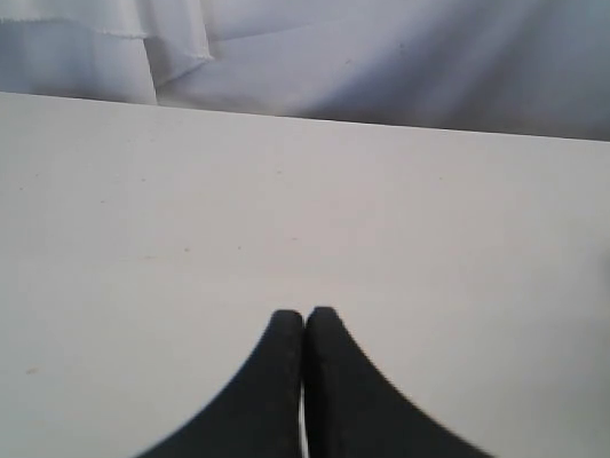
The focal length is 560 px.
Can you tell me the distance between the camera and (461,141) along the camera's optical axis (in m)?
0.66

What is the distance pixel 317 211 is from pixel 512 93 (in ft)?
1.52

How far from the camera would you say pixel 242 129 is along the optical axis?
677mm

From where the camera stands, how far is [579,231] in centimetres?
50.3

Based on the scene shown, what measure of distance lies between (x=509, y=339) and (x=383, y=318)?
0.279 ft

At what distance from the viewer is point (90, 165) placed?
0.59 m

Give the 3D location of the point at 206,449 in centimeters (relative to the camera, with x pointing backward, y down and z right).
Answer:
(-6.5, 2.5, -1.1)

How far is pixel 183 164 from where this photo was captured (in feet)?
1.96

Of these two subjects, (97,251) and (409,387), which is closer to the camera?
(409,387)

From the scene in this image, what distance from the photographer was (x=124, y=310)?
1.317 feet

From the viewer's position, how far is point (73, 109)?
2.361 ft

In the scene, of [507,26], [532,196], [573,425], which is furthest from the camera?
[507,26]

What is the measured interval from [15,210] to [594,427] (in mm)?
483

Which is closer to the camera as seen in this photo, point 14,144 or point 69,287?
point 69,287

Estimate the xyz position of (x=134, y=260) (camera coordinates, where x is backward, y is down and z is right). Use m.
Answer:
(-0.452, 0.025, -0.137)

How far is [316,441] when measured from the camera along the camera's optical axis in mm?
95

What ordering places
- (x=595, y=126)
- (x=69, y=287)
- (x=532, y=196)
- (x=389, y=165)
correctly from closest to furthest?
(x=69, y=287) → (x=532, y=196) → (x=389, y=165) → (x=595, y=126)

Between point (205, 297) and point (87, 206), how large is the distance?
177mm

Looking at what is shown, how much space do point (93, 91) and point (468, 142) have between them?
56.1 cm

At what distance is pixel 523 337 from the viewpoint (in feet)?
1.28

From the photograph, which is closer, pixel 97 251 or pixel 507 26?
pixel 97 251

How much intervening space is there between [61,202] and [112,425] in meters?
0.27

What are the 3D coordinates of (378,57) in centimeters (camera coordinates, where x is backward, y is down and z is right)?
(-81.9, -24.9, 10.6)
